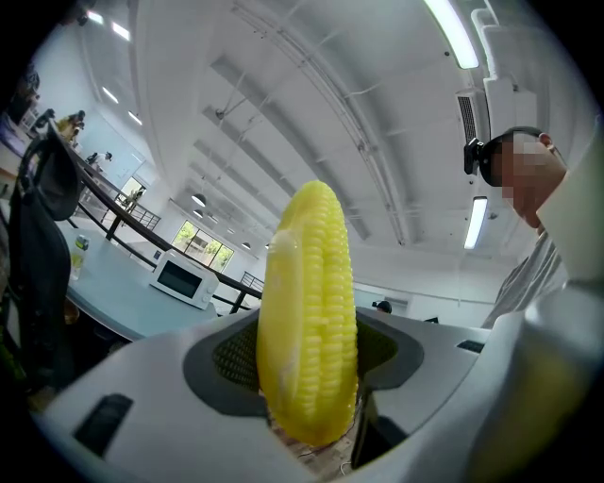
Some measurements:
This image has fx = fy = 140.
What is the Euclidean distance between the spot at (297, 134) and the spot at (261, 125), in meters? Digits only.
0.90
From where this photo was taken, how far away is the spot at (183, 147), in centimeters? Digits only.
317
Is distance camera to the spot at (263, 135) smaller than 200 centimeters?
No.
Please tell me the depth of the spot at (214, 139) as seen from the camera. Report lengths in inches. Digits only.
125
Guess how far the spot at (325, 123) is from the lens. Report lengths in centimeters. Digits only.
198
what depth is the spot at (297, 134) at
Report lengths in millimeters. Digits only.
2405
